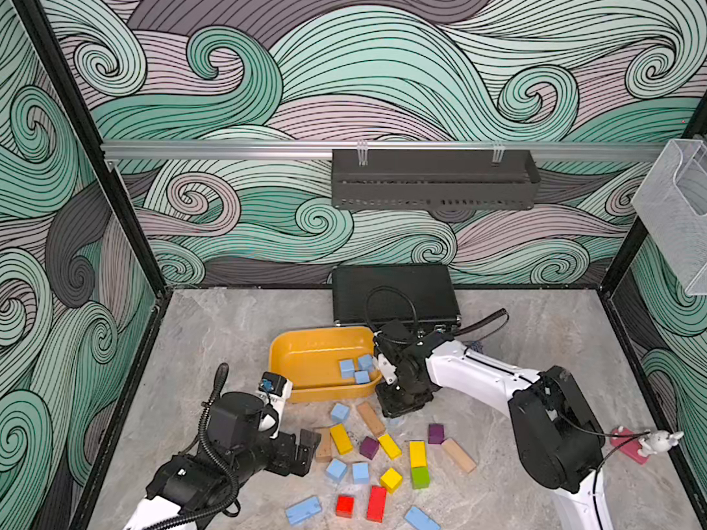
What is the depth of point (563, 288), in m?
1.249
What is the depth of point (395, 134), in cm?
96.5
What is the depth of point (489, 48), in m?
0.838
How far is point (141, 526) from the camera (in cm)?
49.9
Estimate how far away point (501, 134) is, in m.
0.966
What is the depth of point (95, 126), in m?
0.945
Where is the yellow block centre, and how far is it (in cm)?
(387, 441), 95.0 cm
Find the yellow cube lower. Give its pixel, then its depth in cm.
(392, 480), 88.4 cm
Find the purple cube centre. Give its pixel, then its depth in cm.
(368, 449), 92.9 cm
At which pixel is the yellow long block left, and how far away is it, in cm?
(342, 441), 95.2 cm
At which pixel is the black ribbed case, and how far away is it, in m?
(397, 299), 0.949 m
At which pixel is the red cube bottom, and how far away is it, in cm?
(344, 504), 84.7 cm
